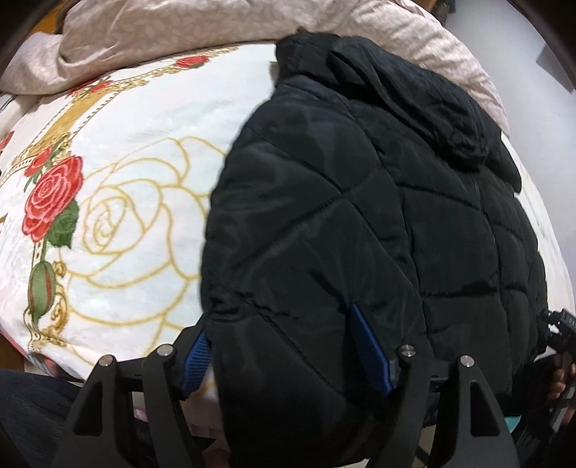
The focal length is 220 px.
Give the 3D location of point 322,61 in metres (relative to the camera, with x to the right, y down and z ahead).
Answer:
(0.044, -0.216, 0.188)

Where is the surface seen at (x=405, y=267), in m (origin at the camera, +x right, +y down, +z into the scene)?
(0.075, 0.013, 0.123)

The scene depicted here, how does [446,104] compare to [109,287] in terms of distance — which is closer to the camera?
[109,287]

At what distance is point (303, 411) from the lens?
0.074 metres

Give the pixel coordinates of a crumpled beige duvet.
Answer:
[223, 32]

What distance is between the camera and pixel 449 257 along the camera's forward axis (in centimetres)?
13.5

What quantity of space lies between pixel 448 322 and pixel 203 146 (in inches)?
9.23

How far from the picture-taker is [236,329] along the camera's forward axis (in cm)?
8.6

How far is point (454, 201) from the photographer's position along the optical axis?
0.155 m

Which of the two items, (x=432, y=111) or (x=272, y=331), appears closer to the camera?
(x=272, y=331)

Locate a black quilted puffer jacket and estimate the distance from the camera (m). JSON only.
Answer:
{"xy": [359, 201], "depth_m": 0.123}

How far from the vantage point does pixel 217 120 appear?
0.591ft

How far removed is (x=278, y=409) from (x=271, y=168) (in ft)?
0.386

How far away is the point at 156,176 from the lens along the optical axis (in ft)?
0.461

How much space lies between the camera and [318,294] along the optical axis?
0.099m

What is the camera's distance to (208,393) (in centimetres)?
9.3

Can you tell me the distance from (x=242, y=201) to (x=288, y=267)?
0.039m

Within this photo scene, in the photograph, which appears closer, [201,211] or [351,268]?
[351,268]

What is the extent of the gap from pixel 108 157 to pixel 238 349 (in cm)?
19.5
